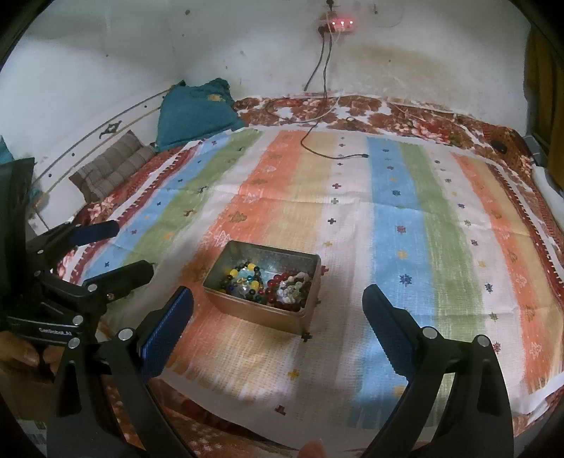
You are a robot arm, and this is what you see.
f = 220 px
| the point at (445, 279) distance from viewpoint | 28.7 cm |
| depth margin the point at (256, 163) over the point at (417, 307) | 33.5 cm |
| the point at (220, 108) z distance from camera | 87.0 cm |
